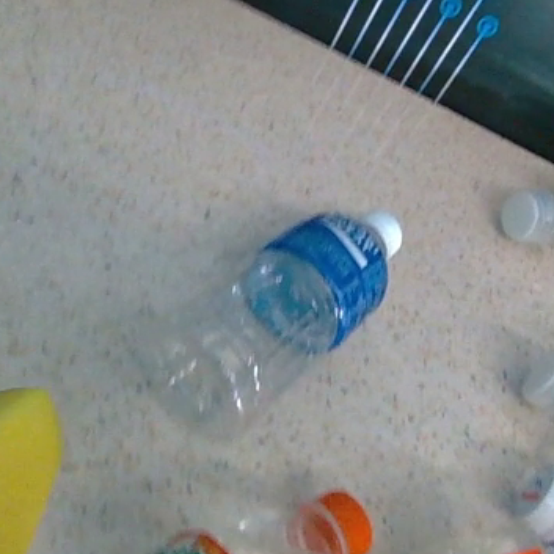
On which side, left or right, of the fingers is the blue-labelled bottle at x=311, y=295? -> Left.
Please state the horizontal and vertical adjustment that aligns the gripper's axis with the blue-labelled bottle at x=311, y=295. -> 2.2 cm left; 9.4 cm down.
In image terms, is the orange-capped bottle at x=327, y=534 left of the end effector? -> Yes.
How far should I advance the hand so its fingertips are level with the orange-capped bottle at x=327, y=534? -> 8.8 cm.
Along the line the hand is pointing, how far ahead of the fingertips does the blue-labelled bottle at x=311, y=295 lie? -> 16.2 cm.
